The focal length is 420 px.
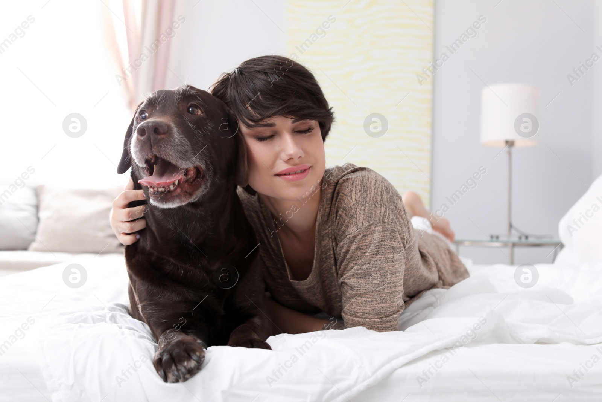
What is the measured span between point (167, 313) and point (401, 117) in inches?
126

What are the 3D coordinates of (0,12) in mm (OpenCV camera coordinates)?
(-2720, -1706, 3791)

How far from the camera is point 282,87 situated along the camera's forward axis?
1.09 metres

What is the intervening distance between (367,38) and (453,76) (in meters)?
0.86

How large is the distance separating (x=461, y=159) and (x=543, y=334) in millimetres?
3058

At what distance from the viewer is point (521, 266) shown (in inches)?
78.2

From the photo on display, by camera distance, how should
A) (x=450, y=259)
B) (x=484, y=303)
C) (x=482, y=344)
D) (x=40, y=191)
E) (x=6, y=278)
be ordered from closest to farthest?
(x=482, y=344)
(x=484, y=303)
(x=6, y=278)
(x=450, y=259)
(x=40, y=191)

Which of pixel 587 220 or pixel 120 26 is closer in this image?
pixel 587 220

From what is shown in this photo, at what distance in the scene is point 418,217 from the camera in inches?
100

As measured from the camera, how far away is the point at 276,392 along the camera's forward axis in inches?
30.0

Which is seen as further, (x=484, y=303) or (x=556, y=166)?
(x=556, y=166)

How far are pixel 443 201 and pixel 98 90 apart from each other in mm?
3393

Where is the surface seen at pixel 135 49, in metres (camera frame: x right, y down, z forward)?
(-1.53, -1.40, 3.88)

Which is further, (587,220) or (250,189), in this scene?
(587,220)

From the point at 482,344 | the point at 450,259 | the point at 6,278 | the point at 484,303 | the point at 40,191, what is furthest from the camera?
the point at 40,191

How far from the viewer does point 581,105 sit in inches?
145

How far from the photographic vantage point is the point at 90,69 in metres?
3.95

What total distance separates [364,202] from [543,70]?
349cm

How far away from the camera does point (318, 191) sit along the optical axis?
1.23m

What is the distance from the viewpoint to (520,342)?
3.25ft

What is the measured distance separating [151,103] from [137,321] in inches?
23.3

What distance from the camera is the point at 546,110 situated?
3.71m

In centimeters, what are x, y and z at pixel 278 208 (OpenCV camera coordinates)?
(-7, 2, 129)
